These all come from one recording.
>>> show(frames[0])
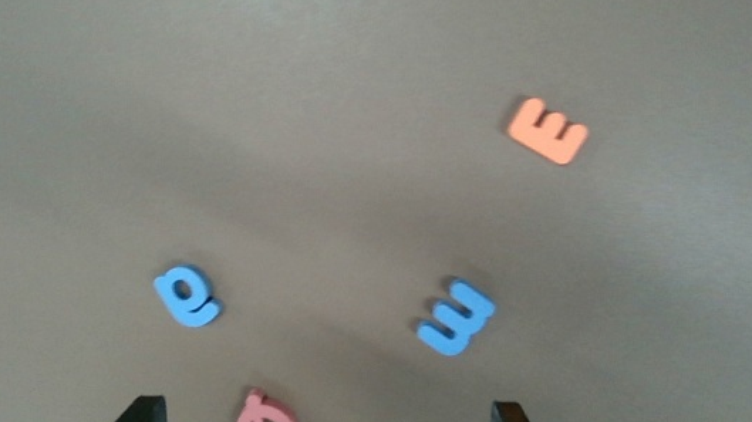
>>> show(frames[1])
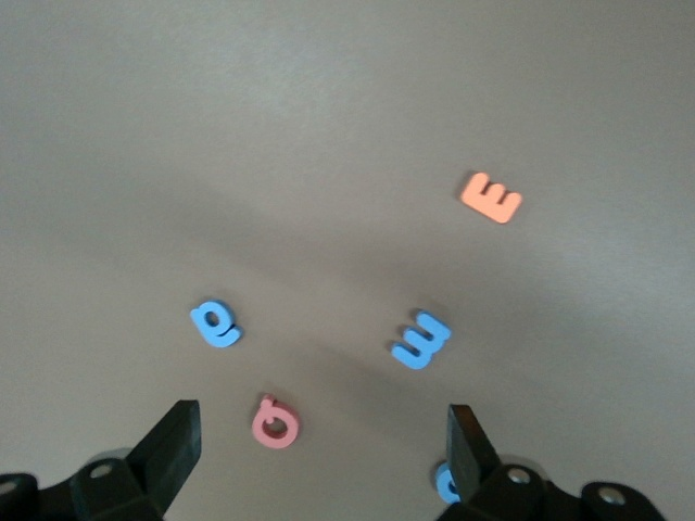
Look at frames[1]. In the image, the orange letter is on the right.
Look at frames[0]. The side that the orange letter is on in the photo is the right.
